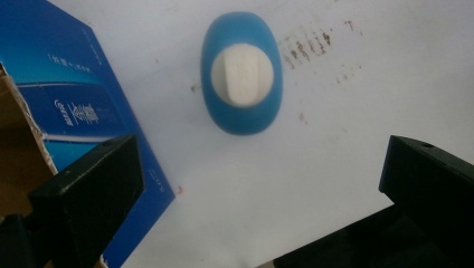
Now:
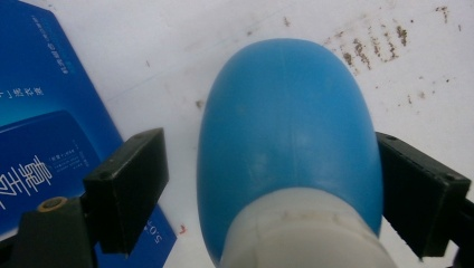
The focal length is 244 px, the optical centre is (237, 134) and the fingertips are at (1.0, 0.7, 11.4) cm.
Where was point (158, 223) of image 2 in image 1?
[160, 179]
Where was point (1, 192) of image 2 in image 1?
[76, 115]
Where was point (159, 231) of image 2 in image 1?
[162, 184]
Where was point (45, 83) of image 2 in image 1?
[90, 66]
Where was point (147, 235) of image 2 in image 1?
[153, 184]
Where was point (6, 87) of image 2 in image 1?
[72, 62]
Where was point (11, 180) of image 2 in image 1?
[79, 111]
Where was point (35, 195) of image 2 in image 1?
[90, 125]
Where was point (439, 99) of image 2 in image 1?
[357, 80]
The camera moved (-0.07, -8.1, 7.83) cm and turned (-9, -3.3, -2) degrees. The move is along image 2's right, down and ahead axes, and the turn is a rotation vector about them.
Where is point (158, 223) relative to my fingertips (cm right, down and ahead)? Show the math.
Same point in image 1: (160, 179)
Lens distortion: small
With the camera's turn undone = (160, 179) rotated by (9, 3.3, 2) degrees = (175, 137)
Parallax in y = 137 - 223 = -86 px
Pixels from centre = 137 - 134 = 3 px
Depth = (focal length * move down - pixels from centre * move ahead) / parallax = (244 * (-8.1) - 3 * 7.83) / (-86) = (-1976.4 - 23.49) / (-86) = -1999.89 / (-86) = 23.3 cm
Right of the camera = (x - centre x) * depth / focal length = (158 - 237) * 23.3 / 244 = -7.5 cm
Down from the camera = (y - centre y) * depth / focal length = (223 - 134) * 23.3 / 244 = 8.5 cm
From the fingertips = (right, down, depth) - fingertips = (-7.5, 8.5, 23.3) - (1.0, 0.7, 11.4) = (-8.5, 7.8, 11.9) cm
Would the fingertips close on that exact spot? no
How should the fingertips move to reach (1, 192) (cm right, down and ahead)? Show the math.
Same point in image 1: (76, 115)
Lens distortion: small
With the camera's turn undone = (76, 115) rotated by (9, 3.3, 2) degrees = (93, 72)
Parallax in y = 72 - 192 = -120 px
Pixels from centre = 72 - 134 = -62 px
Depth = (focal length * move down - pixels from centre * move ahead) / parallax = (244 * (-8.1) - (-62) * 7.83) / (-120) = (-1976.4 - (-485.46)) / (-120) = -1490.94 / (-120) = 12.4 cm
Right of the camera = (x - centre x) * depth / focal length = (1 - 237) * 12.4 / 244 = -12.0 cm
Down from the camera = (y - centre y) * depth / focal length = (192 - 134) * 12.4 / 244 = 2.9 cm
From the fingertips = (right, down, depth) - fingertips = (-12.0, 2.9, 12.4) - (1.0, 0.7, 11.4) = (-13.0, 2.2, 1.0) cm
Would the fingertips close on that exact spot? no
